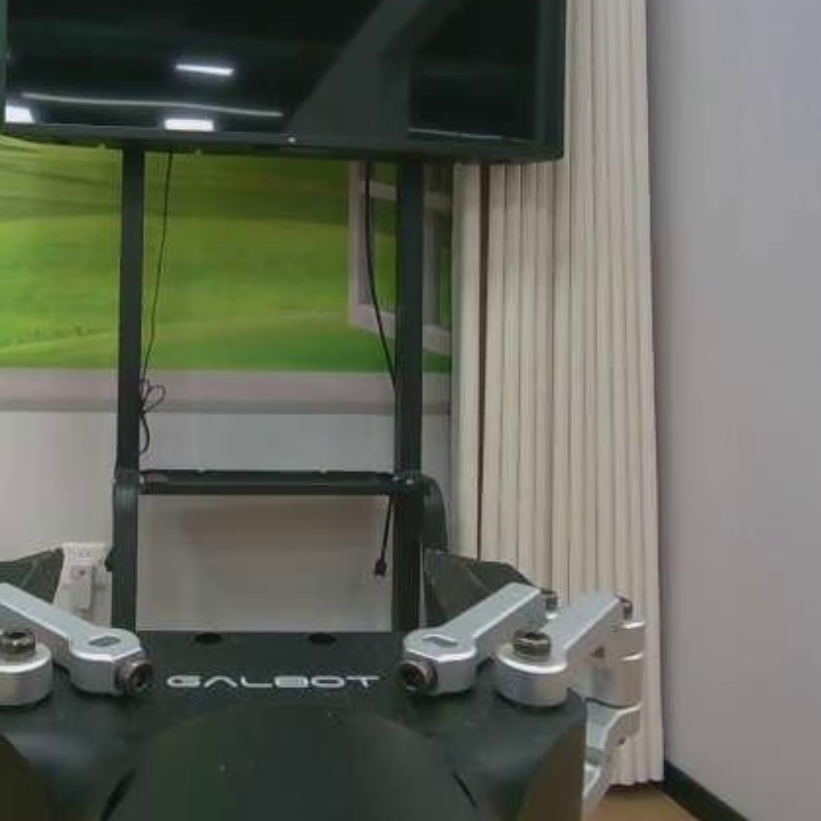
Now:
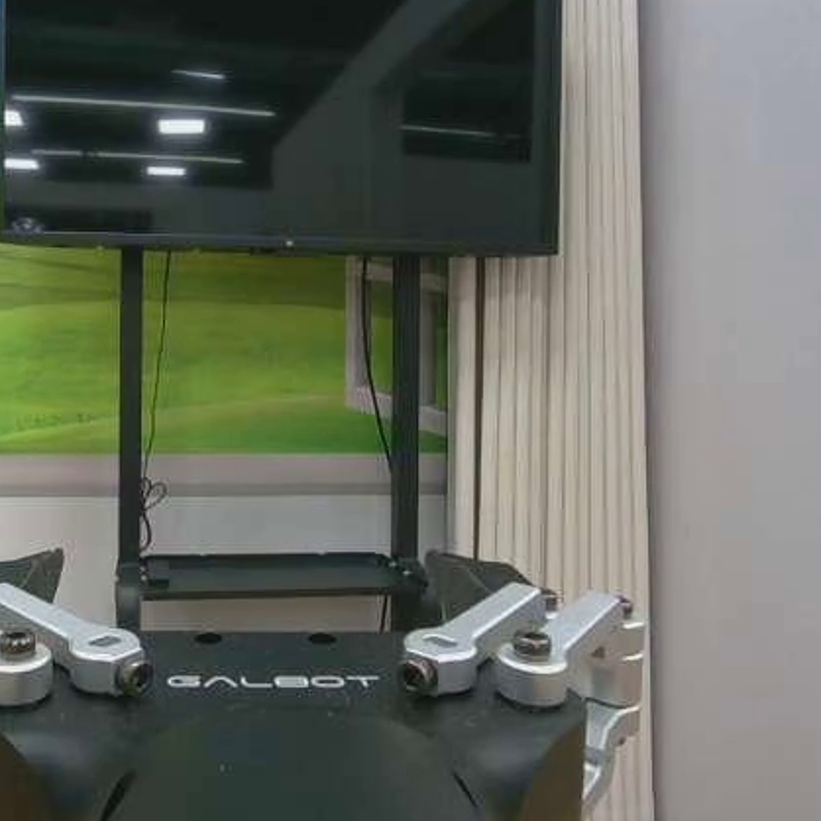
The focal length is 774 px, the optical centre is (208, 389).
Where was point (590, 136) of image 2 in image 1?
[595, 48]
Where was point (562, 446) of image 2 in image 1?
[568, 359]
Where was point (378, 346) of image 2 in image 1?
[381, 265]
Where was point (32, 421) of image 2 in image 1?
[31, 334]
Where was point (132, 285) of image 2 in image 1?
[133, 191]
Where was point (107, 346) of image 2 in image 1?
[107, 260]
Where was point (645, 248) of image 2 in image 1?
[651, 163]
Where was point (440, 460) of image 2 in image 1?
[445, 380]
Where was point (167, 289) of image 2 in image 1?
[168, 204]
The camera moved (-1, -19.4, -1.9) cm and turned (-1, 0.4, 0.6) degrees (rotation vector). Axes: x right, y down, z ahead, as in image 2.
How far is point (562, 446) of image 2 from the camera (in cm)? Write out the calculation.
Same point in image 1: (568, 359)
Lens distortion: small
Corrected for the turn = (568, 359) rotated by (1, -0.4, -0.6) degrees = (561, 342)
Parallax in y = 342 − 446 = -104 px
Pixels from centre = 342 − 389 = -47 px
Depth = (focal length × move down − pixels from centre × move ahead) / parallax = (774 × (-19.4) − (-47) × (-1.9)) / (-104) = (-15015.6 − 89.3) / (-104) = -15104.9 / (-104) = 145.2 cm
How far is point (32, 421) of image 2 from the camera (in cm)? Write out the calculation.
Same point in image 1: (31, 334)
Lens distortion: small
Corrected for the turn = (31, 334) rotated by (1, -0.4, -0.6) degrees = (24, 322)
Parallax in y = 322 − 421 = -99 px
Pixels from centre = 322 − 389 = -67 px
Depth = (focal length × move down − pixels from centre × move ahead) / parallax = (774 × (-19.4) − (-67) × (-1.9)) / (-99) = (-15015.6 − 127.3) / (-99) = -15142.9 / (-99) = 153.0 cm
